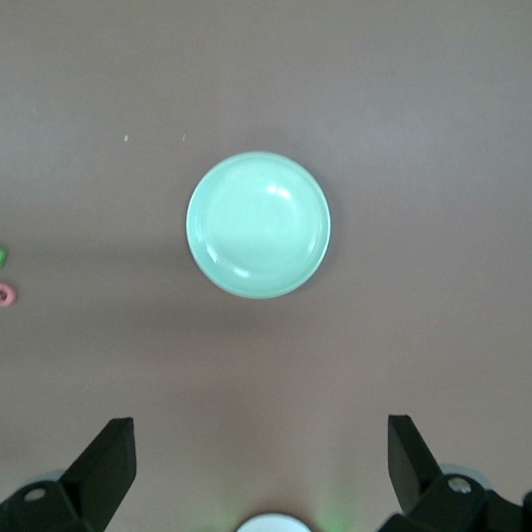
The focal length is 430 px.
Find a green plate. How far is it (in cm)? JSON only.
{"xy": [258, 222], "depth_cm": 61.0}
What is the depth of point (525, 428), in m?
0.660
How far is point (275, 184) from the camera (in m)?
0.599
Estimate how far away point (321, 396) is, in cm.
66.0
